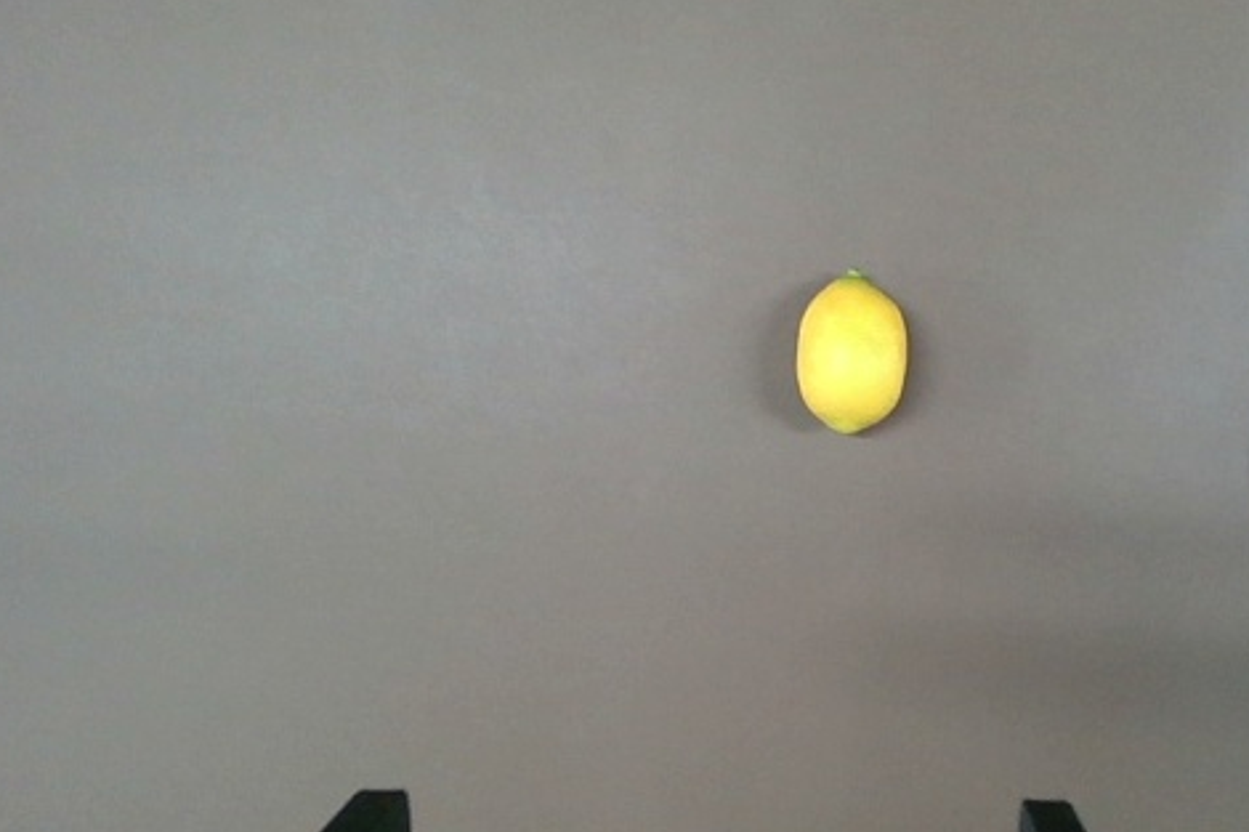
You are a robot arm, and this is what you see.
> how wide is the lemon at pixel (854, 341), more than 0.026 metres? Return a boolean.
true
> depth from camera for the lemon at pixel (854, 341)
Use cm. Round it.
about 57 centimetres
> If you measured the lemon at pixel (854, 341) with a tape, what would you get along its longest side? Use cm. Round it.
about 9 centimetres
